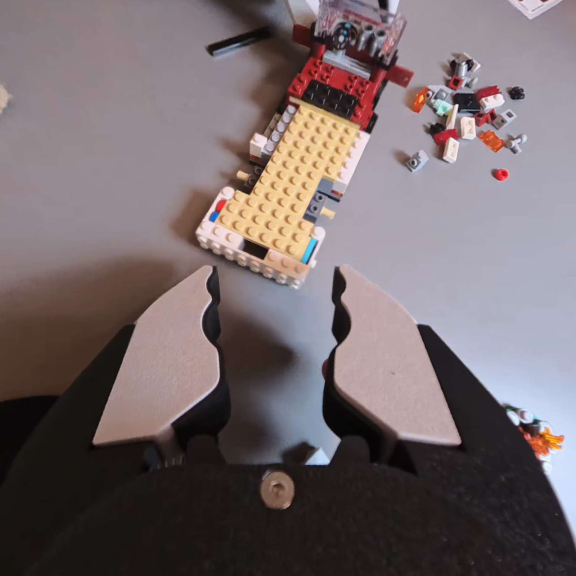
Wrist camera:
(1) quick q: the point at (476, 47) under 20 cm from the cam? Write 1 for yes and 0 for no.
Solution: 0
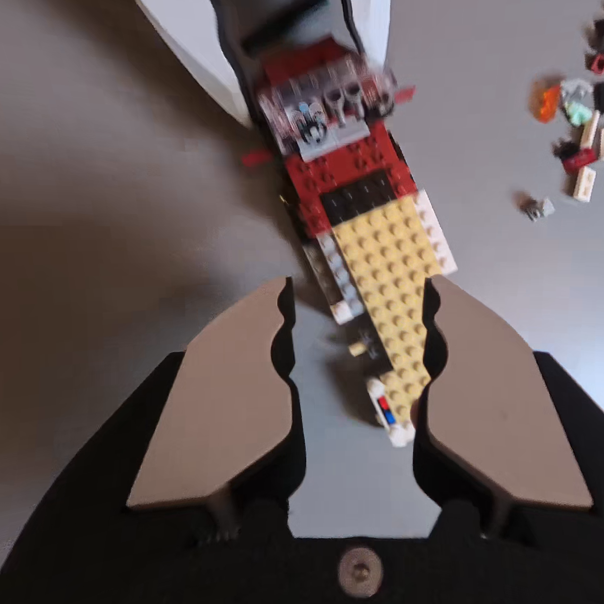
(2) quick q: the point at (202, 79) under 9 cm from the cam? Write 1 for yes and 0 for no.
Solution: 0
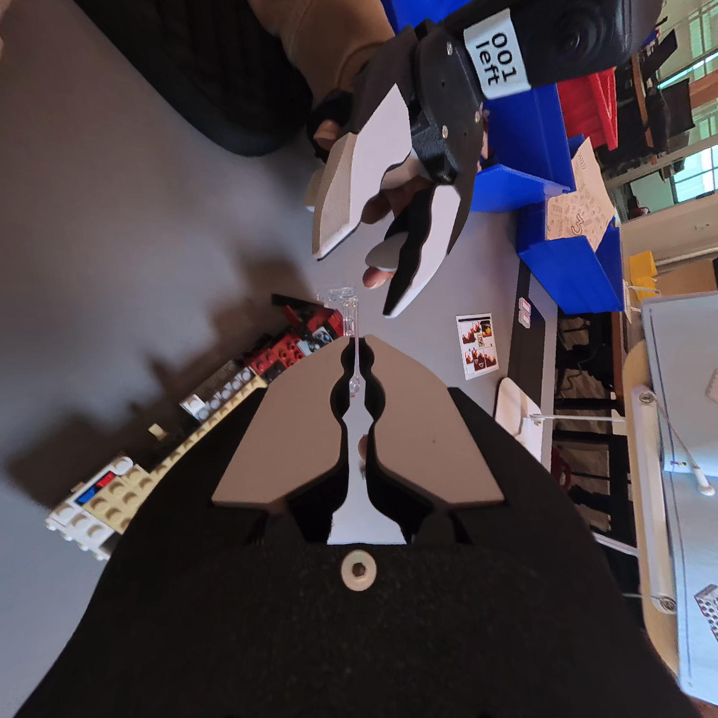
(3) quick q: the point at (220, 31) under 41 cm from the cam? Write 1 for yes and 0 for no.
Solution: 1
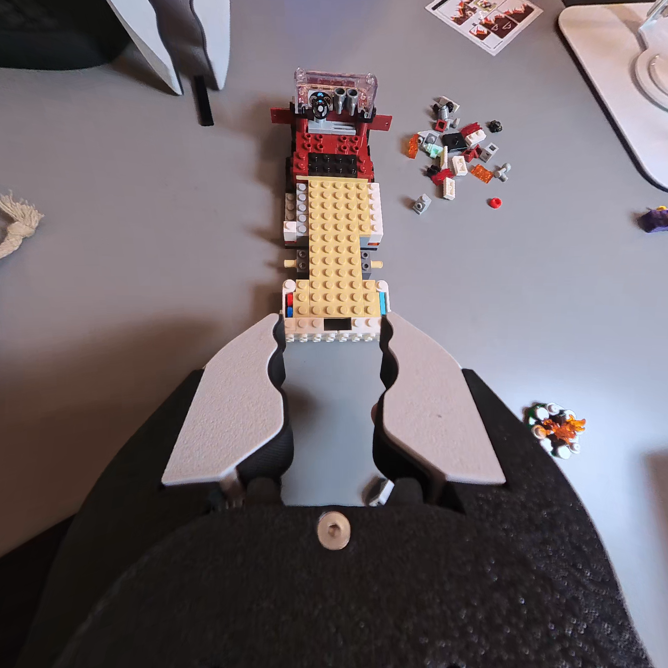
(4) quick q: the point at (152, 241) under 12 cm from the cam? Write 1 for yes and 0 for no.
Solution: 0
